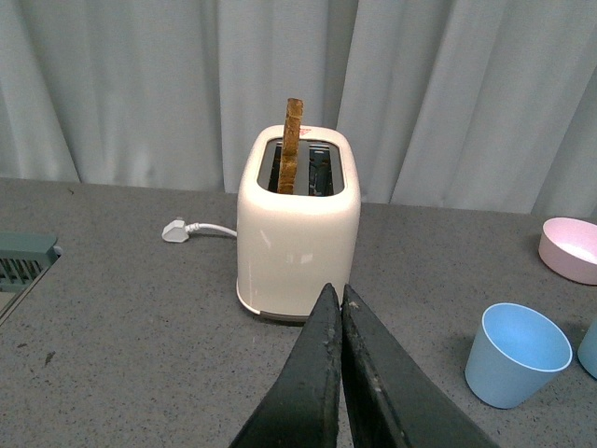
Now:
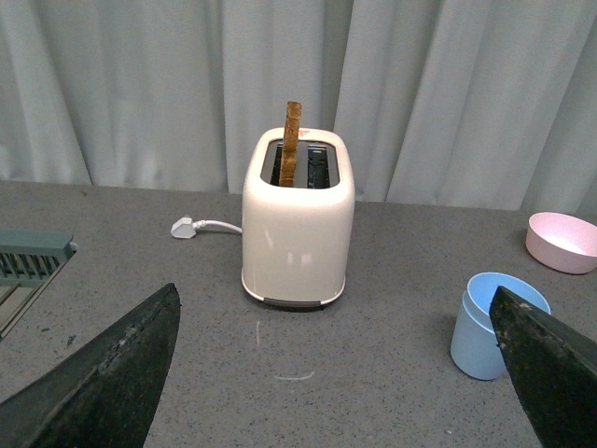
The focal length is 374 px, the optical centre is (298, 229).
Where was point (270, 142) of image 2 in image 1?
[269, 141]
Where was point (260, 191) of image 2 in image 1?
[257, 198]
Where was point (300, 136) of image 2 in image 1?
[301, 135]
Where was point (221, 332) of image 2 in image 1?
[213, 349]
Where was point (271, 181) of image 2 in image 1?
[269, 186]
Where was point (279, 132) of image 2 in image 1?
[278, 130]
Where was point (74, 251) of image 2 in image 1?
[58, 255]
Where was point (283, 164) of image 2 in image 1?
[282, 169]
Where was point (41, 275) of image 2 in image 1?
[24, 280]
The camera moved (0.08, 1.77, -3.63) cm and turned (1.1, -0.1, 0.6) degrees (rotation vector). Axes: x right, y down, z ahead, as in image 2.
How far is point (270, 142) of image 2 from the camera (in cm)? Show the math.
Same point in image 1: (269, 141)
Lens distortion: small
With the camera's turn undone = (269, 141) rotated by (-1.1, 0.1, -0.6) degrees = (269, 149)
Disparity in y = 149 - 142 = 7 px, too small to triangulate
Depth ≈ 49.4 cm
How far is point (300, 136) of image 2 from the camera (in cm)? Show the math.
Same point in image 1: (301, 135)
Lens distortion: small
With the camera's turn undone = (301, 135) rotated by (-1.1, 0.1, -0.6) degrees = (301, 143)
Disparity in y = 143 - 136 = 7 px, too small to triangulate
Depth ≈ 52.5 cm
